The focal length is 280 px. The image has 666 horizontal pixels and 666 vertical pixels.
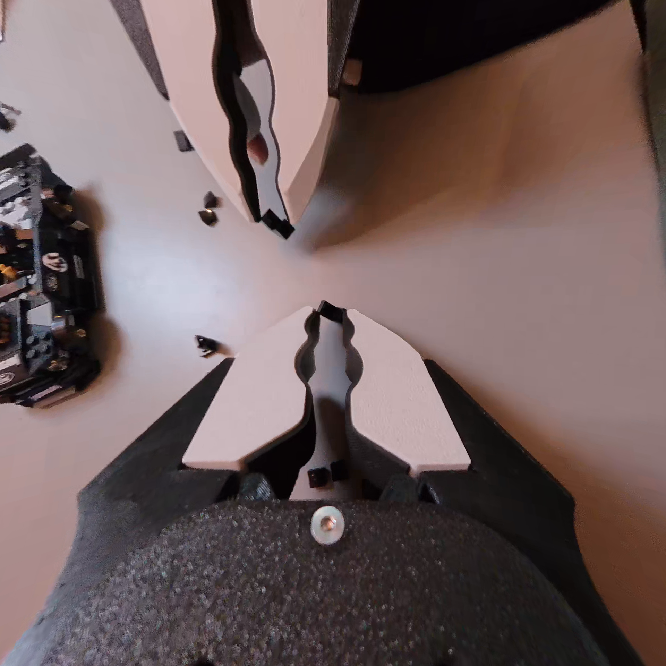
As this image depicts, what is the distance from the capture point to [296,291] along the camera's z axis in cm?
16.3

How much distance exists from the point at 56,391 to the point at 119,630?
0.649 feet

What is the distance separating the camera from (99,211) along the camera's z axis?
20.6 cm

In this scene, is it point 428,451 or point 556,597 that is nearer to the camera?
point 556,597

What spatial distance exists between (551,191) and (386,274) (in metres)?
0.094

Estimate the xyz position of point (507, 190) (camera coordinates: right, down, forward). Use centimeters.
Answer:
(9.4, -7.7, 15.0)

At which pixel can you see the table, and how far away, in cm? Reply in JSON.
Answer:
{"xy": [468, 270], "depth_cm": 14.6}

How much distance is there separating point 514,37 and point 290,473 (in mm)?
251

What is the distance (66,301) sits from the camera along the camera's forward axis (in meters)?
0.176

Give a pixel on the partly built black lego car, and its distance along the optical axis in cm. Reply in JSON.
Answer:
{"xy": [39, 281], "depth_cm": 16.7}

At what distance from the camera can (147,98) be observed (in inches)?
8.62

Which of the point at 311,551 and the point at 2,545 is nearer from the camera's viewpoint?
the point at 311,551

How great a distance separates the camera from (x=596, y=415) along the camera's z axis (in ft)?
0.404

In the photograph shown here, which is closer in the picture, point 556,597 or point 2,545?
point 556,597

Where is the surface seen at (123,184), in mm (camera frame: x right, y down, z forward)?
(-154, -109, 206)

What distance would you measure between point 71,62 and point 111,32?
44 mm

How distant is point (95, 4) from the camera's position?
0.257m

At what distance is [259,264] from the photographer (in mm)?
171

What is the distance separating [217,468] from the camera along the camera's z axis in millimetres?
62
